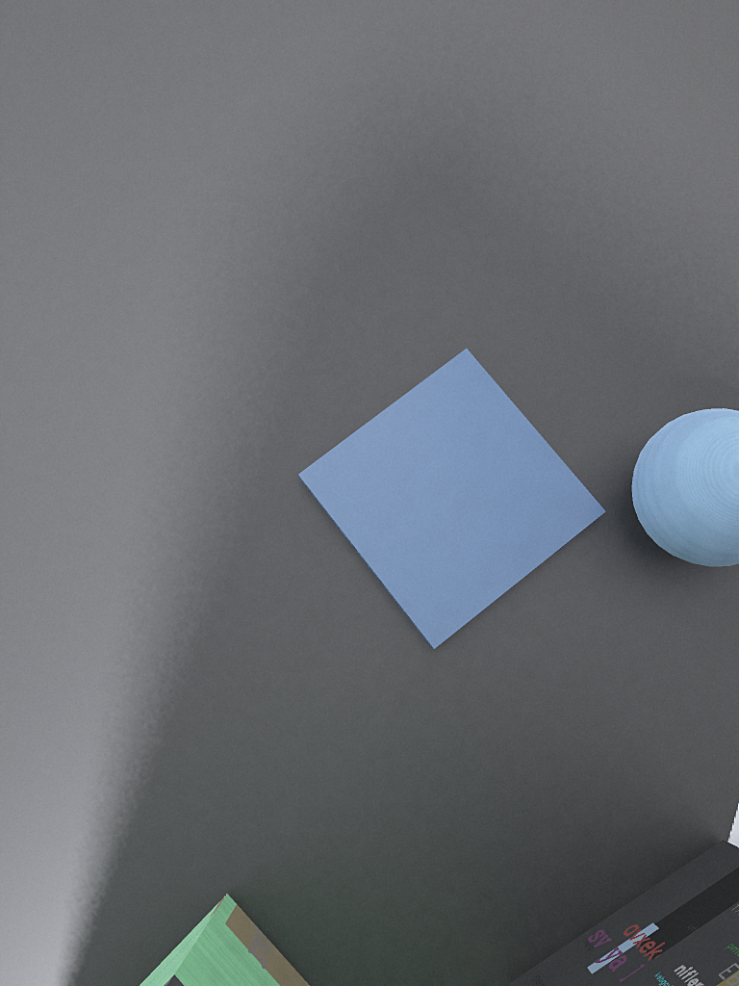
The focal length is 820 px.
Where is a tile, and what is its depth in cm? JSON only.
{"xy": [450, 497], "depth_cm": 20.2}
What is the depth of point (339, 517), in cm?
20.1
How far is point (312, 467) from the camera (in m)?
0.204
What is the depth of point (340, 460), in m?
0.204
